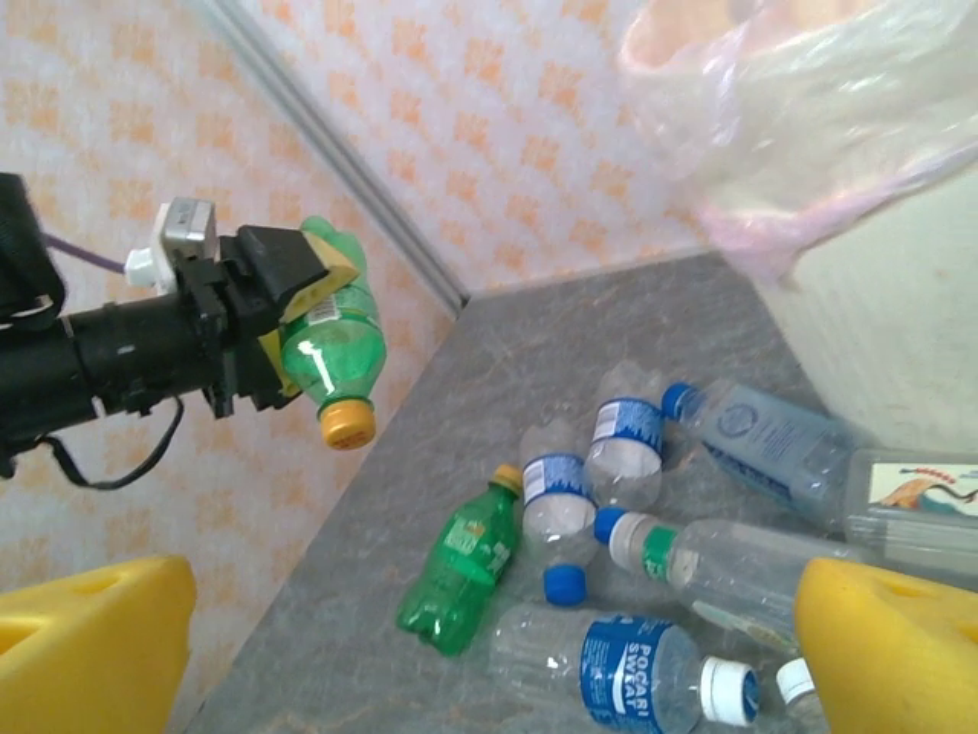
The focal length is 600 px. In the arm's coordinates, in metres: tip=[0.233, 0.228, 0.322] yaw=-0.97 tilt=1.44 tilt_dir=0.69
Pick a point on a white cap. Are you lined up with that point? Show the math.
White cap: at (728, 684)
Spot straight below the gripper: below the image
Error right in the image ≈ -0.034 m
Error up in the image ≈ 0.101 m
Image right, in the arm's axes = (cos(yaw), sin(yaw)) = (cos(-0.97), sin(-0.97)) = (0.565, -0.825)
Image up, in the arm's axes = (-sin(yaw), cos(yaw)) = (0.825, 0.565)
Move = error right × image right + error up × image up = -0.034 × (0.565, -0.825) + 0.101 × (0.825, 0.565) = (0.064, 0.085) m
Goal = tip + move = (0.233, 0.228) + (0.064, 0.085) = (0.297, 0.313) m
Length of the move = √(0.064² + 0.085²) = 0.106 m
Lined up (within 0.02 m)? 0.106 ≥ 0.02, so no
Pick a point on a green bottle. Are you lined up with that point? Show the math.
Green bottle: at (443, 607)
Spot straight below the gripper: below the image
Error right in the image ≈ -0.230 m
Error up in the image ≈ 0.218 m
Image right, in the arm's axes = (cos(yaw), sin(yaw)) = (cos(-0.97), sin(-0.97)) = (0.565, -0.825)
Image up, in the arm's axes = (-sin(yaw), cos(yaw)) = (0.825, 0.565)
Move = error right × image right + error up × image up = -0.230 × (0.565, -0.825) + 0.218 × (0.825, 0.565) = (0.050, 0.313) m
Goal = tip + move = (0.233, 0.228) + (0.050, 0.313) = (0.283, 0.541) m
Length of the move = √(0.050² + 0.313²) = 0.317 m
Lined up (within 0.02 m)? 0.317 ≥ 0.02, so no
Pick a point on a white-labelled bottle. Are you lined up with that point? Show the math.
White-labelled bottle: at (622, 462)
Spot straight below the gripper: below the image
Error right in the image ≈ -0.058 m
Error up in the image ≈ 0.274 m
Image right, in the arm's axes = (cos(yaw), sin(yaw)) = (cos(-0.97), sin(-0.97)) = (0.565, -0.825)
Image up, in the arm's axes = (-sin(yaw), cos(yaw)) = (0.825, 0.565)
Move = error right × image right + error up × image up = -0.058 × (0.565, -0.825) + 0.274 × (0.825, 0.565) = (0.193, 0.203) m
Goal = tip + move = (0.233, 0.228) + (0.193, 0.203) = (0.426, 0.431) m
Length of the move = √(0.193² + 0.203²) = 0.280 m
Lined up (within 0.02 m)? 0.280 ≥ 0.02, so no
